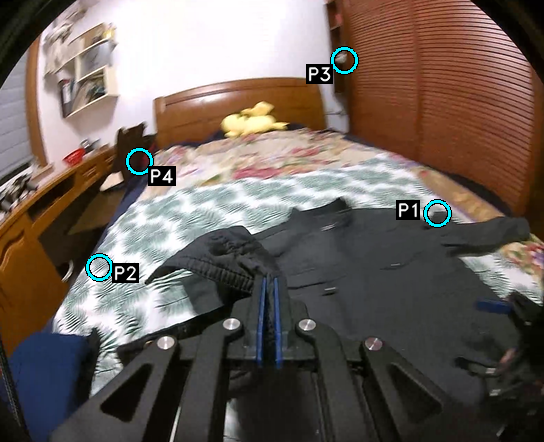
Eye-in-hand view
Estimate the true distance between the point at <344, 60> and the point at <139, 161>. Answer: approx 1665 millimetres
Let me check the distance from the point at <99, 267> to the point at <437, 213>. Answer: Looks like 920 millimetres.
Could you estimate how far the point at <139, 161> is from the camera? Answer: 1141 millimetres.
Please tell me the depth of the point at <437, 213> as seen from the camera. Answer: I'd say 437 millimetres.
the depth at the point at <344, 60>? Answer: Around 1246 millimetres.
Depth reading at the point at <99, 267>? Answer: Roughly 429 millimetres from the viewpoint.
